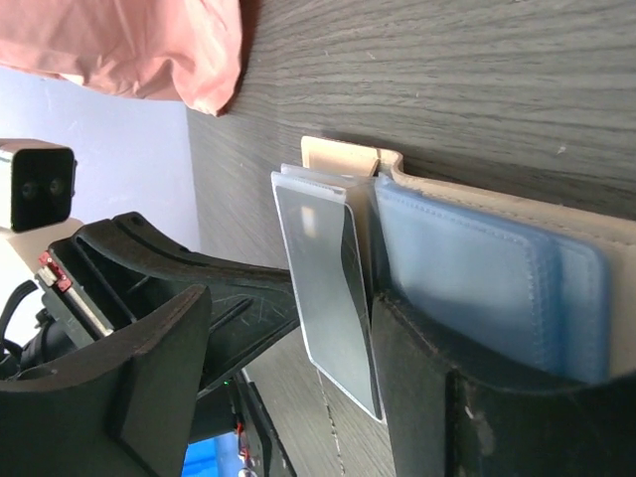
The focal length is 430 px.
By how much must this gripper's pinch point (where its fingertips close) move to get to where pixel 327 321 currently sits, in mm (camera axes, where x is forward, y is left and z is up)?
(15, -14, -12)

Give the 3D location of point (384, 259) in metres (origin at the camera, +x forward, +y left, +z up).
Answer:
(0.126, -0.019, -0.006)

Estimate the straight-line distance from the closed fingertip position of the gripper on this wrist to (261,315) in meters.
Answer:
0.060

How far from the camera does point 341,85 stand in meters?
0.171

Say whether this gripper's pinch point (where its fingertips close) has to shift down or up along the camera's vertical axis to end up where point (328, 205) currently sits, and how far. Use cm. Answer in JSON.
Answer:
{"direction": "up", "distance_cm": 3.0}

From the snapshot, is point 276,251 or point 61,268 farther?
point 276,251

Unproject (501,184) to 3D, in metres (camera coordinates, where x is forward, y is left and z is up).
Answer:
(0.106, -0.044, 0.013)

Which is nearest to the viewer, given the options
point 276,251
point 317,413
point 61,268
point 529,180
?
point 529,180

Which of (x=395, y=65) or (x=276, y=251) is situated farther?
(x=276, y=251)

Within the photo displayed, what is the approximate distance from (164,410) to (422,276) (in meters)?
0.071

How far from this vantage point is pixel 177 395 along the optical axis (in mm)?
106

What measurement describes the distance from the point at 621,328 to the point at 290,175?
0.103 meters

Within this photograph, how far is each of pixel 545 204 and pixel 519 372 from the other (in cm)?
3.7

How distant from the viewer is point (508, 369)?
77 mm

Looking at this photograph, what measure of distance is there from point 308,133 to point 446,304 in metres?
0.125

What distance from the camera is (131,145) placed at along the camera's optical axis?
621mm

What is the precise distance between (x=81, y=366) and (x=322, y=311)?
9.9 cm

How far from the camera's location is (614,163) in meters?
0.081

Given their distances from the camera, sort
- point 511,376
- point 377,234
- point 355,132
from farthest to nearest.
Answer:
point 355,132, point 377,234, point 511,376

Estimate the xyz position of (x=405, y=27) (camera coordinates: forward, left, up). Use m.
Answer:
(0.130, -0.026, 0.063)

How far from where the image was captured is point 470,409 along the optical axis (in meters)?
0.066

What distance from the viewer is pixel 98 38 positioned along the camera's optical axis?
1.120ft

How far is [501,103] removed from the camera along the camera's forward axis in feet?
0.337

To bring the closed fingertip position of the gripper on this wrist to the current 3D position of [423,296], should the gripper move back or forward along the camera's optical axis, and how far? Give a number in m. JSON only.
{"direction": "back", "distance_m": 0.035}

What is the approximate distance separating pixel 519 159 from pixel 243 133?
0.803 feet

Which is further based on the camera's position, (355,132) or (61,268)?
(61,268)

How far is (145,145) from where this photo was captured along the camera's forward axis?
63.0 centimetres
